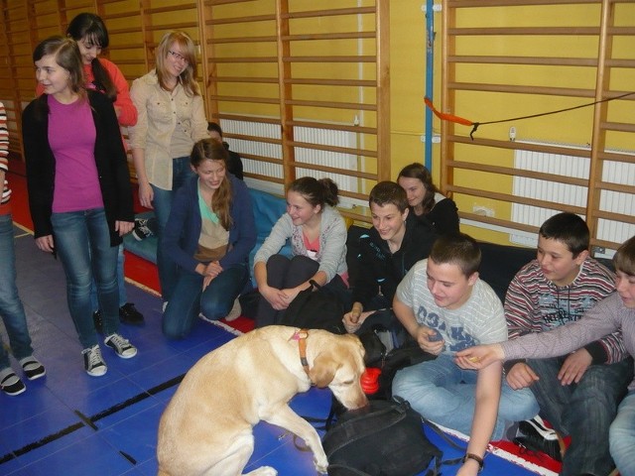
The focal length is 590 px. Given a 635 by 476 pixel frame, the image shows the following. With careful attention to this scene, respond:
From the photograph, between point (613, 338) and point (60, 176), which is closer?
point (613, 338)

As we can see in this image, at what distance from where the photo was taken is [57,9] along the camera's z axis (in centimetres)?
814

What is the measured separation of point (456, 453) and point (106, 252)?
2171mm

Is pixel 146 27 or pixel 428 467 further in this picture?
pixel 146 27

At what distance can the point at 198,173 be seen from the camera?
3.71m

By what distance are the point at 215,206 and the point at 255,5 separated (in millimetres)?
2710

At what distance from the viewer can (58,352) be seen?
12.1ft

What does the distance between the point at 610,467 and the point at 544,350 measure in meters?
0.50

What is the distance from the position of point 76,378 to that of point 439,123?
3.10 meters

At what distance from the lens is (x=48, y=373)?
3.45m

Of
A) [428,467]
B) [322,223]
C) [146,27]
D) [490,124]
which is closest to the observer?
[428,467]

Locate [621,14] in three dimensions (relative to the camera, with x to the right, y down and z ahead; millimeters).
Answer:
(1786, -1314, 3447)

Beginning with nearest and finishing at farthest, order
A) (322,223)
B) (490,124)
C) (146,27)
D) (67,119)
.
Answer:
1. (67,119)
2. (322,223)
3. (490,124)
4. (146,27)

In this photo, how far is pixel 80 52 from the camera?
3.17 meters

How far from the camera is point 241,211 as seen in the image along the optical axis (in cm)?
390

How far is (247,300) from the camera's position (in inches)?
159

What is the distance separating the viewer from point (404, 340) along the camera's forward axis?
3107mm

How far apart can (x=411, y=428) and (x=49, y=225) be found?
2136 mm

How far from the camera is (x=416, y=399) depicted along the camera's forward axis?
2.71 m

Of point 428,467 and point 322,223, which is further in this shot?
point 322,223

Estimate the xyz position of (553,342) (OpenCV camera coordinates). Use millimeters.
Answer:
(1021, 454, 2545)

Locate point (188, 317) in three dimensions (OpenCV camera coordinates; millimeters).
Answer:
(-837, 516, 3795)

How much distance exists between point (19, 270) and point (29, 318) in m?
1.14
